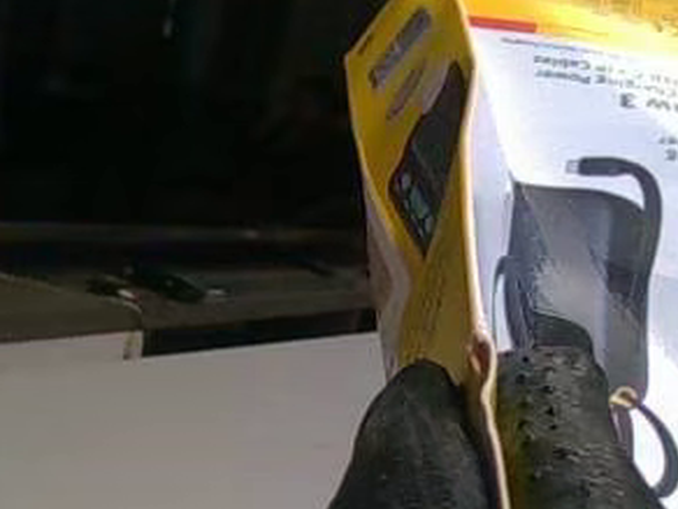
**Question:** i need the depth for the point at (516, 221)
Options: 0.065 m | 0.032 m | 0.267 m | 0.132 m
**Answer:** 0.132 m

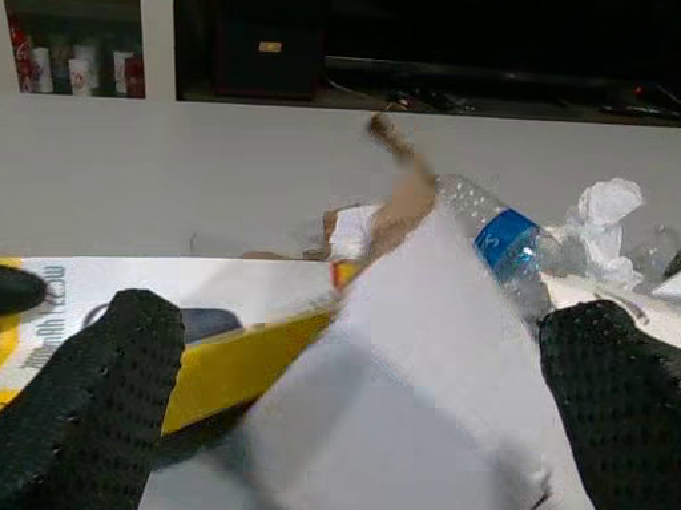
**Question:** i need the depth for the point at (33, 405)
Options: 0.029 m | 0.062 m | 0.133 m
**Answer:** 0.062 m

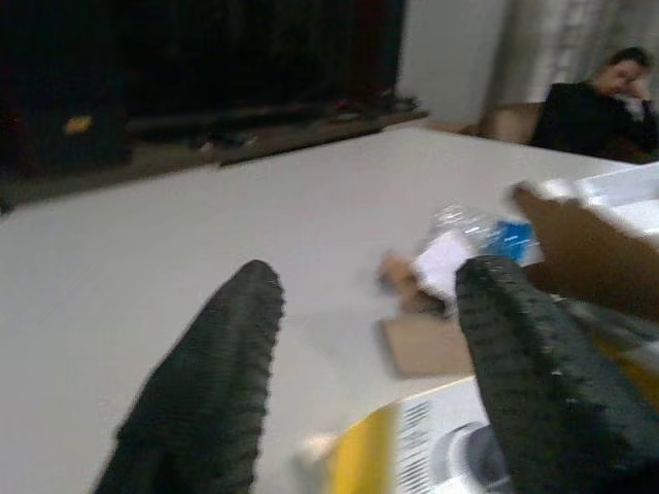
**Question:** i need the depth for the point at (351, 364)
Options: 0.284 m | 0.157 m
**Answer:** 0.284 m

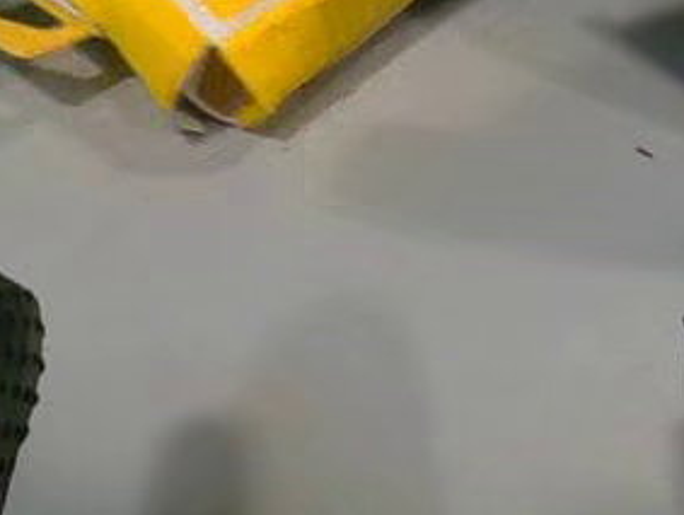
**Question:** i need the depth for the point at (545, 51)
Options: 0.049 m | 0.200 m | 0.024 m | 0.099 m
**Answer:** 0.200 m

